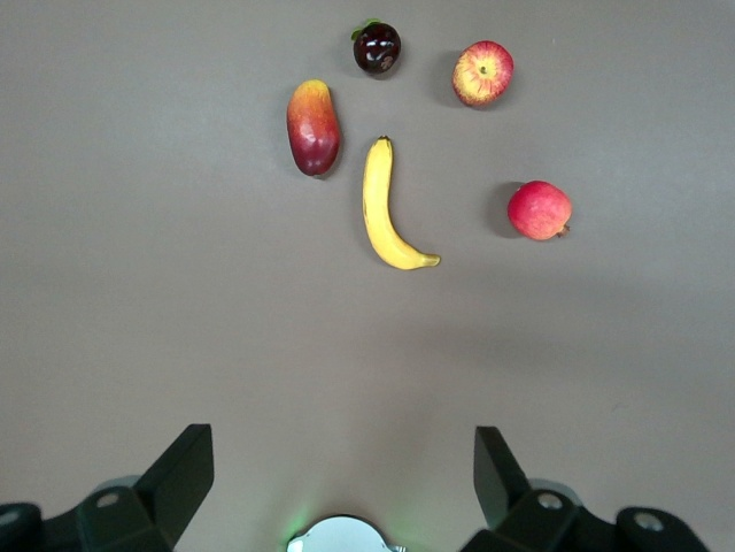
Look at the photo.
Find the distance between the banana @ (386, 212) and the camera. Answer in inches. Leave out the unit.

24.2

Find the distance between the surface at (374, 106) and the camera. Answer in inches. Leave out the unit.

24.2

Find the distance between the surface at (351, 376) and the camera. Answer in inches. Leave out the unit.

27.3

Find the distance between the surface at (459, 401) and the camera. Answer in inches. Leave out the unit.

27.4

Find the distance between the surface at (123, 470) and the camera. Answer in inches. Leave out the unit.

29.3

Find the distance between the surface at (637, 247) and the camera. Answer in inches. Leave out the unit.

25.0

